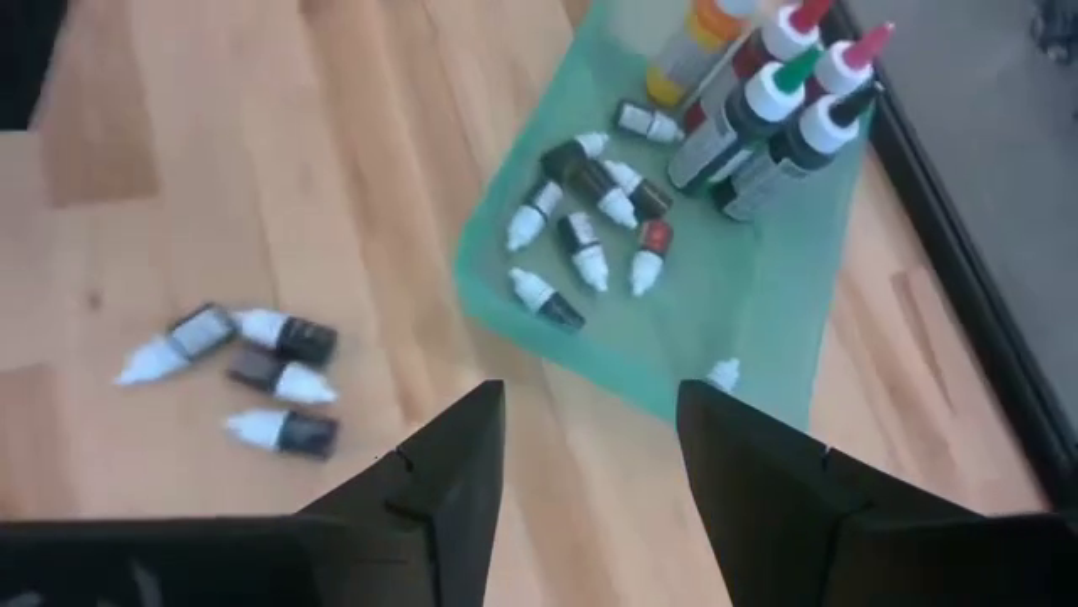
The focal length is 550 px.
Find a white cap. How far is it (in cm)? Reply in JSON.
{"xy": [256, 427], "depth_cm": 24.3}
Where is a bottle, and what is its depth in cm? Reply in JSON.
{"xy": [698, 44], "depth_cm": 32.9}
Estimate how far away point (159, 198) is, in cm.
27.4
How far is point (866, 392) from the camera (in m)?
0.361
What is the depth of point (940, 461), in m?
0.361
